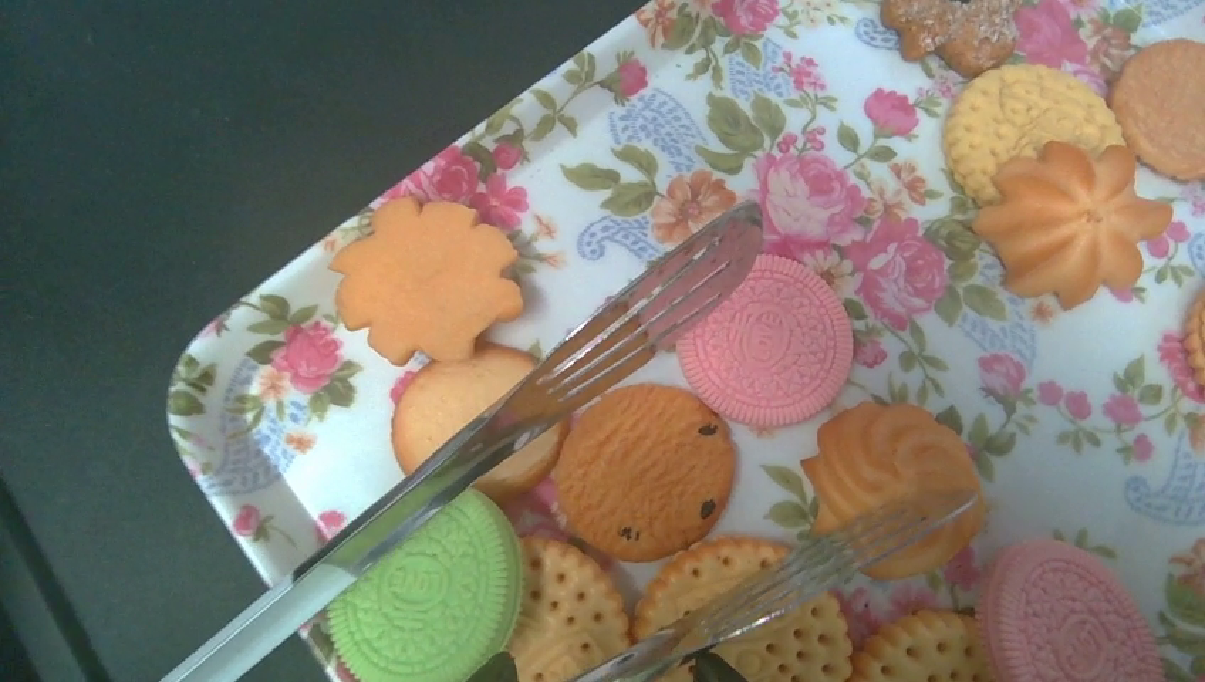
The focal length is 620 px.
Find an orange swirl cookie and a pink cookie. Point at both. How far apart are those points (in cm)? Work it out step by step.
Orange swirl cookie: at (1069, 223), depth: about 14.8 cm
Pink cookie: at (768, 348), depth: about 15.3 cm
Difference in the image plane: about 7.9 cm
Depth difference = 15.3 - 14.8 = 0.5 cm
Total distance = sqrt(difference in the image plane^2 + depth difference^2) = sqrt(7.9^2 + 0.5^2) = 7.9 cm
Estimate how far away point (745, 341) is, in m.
0.153
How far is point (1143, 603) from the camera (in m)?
0.146
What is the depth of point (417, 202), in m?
0.153
